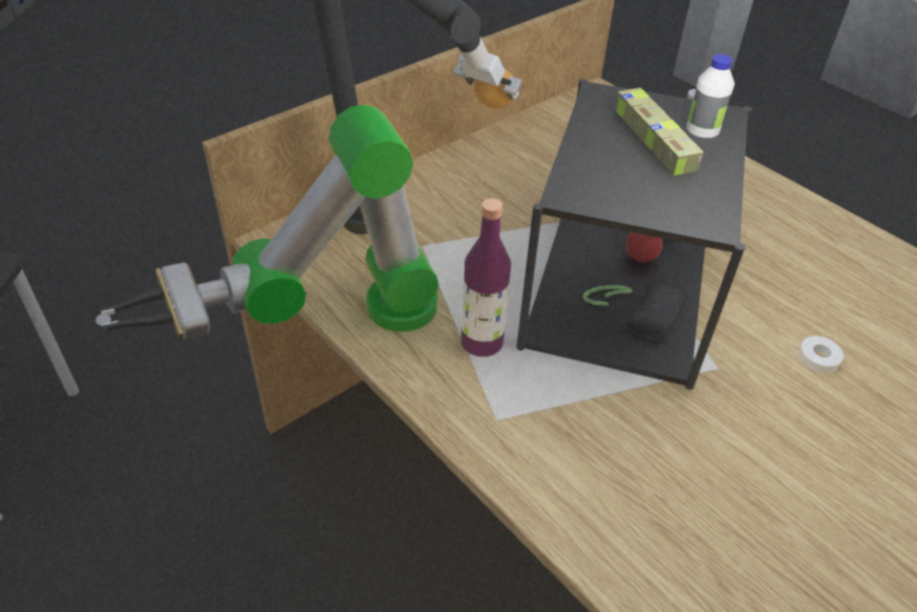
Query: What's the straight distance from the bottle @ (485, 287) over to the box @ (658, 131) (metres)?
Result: About 0.37m.
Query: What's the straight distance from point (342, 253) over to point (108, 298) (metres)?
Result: About 1.13m.
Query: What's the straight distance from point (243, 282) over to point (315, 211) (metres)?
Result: About 0.17m.
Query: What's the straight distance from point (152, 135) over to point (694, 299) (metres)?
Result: About 2.27m.
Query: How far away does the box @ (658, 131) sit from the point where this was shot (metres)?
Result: About 1.28m.
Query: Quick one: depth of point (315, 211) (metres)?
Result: About 1.23m.
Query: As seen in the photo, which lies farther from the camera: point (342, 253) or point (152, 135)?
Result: Point (152, 135).
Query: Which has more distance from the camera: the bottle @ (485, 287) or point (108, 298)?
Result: Point (108, 298).
